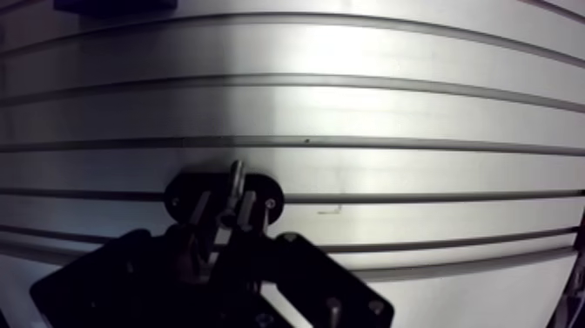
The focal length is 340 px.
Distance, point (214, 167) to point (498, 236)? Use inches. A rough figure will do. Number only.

12

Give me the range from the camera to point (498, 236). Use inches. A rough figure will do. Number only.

12

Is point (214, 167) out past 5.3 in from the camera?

Yep.

